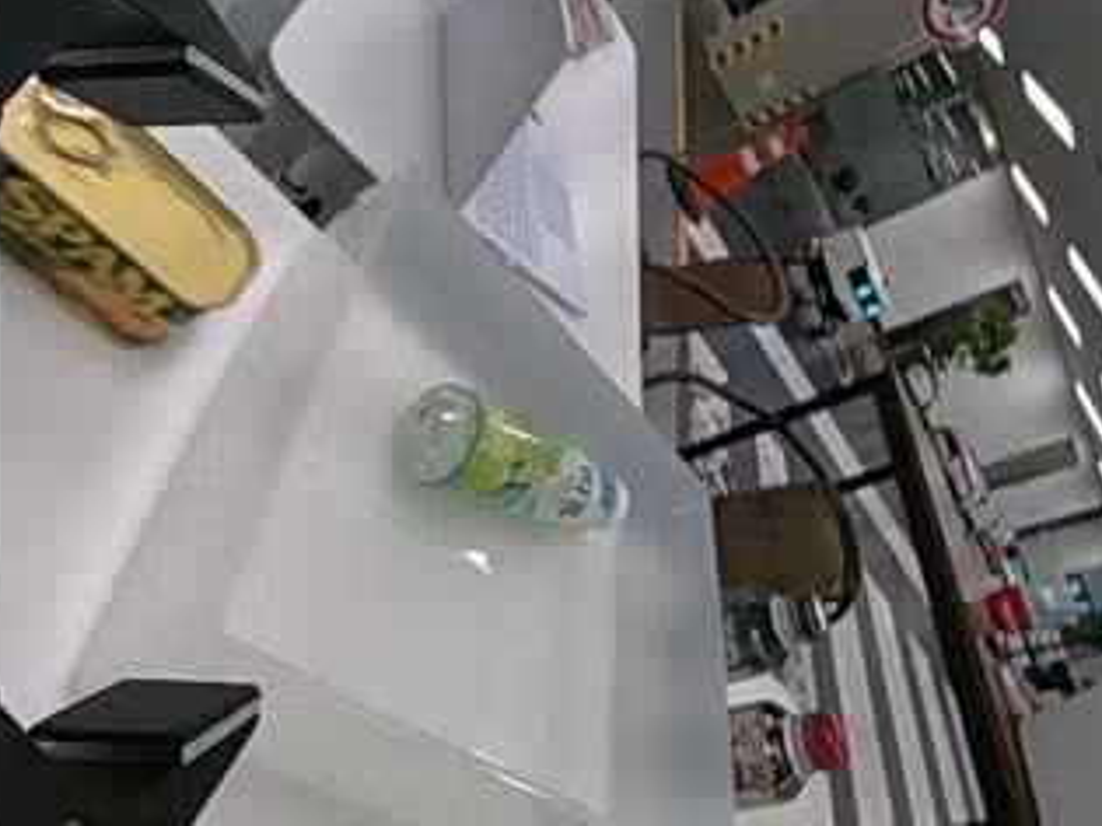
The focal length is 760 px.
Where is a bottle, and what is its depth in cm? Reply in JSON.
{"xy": [771, 624], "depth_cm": 55.7}
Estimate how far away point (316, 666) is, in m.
0.335
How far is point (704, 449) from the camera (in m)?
1.940
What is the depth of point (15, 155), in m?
0.255
